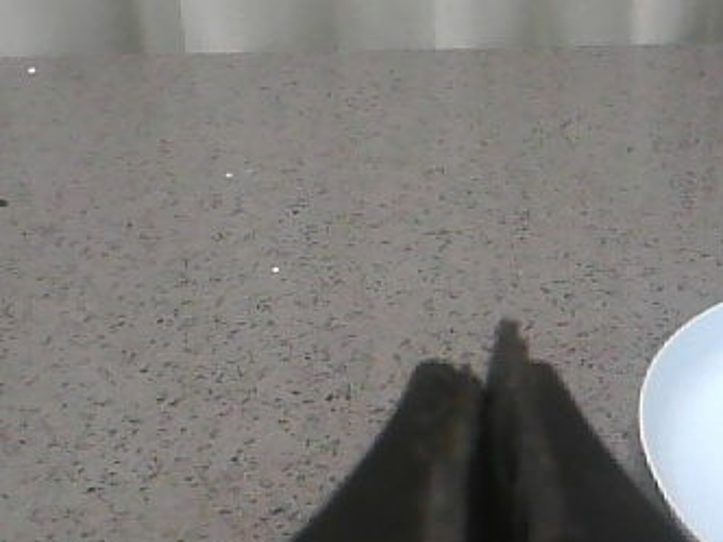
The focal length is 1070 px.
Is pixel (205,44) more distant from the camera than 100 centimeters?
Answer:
No
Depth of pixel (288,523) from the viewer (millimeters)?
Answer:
366 millimeters
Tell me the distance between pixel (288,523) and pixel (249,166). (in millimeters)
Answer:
271 millimeters
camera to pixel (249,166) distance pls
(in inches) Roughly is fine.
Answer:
23 inches
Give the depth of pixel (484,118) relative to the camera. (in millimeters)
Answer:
629 millimeters
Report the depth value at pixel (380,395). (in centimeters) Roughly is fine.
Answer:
42 centimeters
